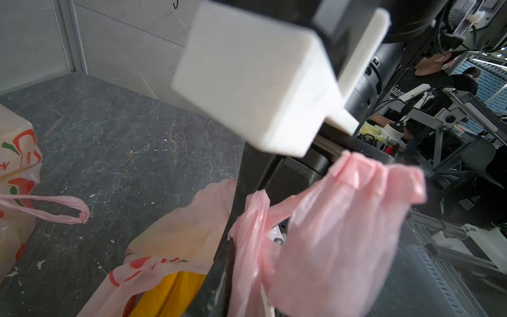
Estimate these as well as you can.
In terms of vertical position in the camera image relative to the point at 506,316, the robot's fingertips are further up.
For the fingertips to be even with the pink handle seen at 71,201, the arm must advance 18 centimeters.
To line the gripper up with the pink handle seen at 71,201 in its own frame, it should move 32 centimeters to the left and 13 centimeters down.
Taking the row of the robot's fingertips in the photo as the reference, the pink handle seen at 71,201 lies above it.
